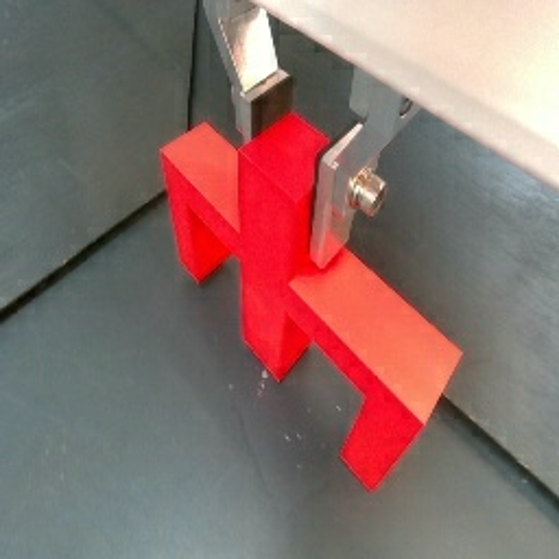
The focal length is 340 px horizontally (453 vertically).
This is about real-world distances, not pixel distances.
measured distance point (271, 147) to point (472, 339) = 13.2 cm
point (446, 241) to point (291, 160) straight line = 10.9 cm
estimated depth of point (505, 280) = 17.4 cm
